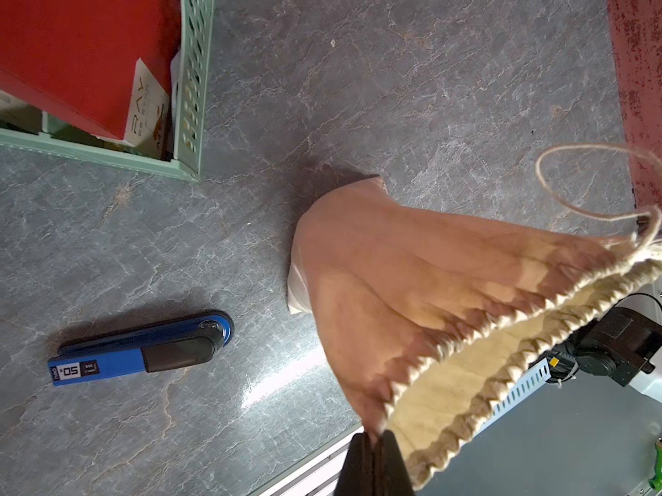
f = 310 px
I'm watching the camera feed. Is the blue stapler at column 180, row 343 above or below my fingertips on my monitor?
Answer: above
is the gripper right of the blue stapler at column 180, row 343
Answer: yep
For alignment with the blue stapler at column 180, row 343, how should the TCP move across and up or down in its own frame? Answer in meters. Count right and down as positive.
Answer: [-0.183, 0.101]
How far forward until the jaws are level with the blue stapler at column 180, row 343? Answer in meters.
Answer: 0.170
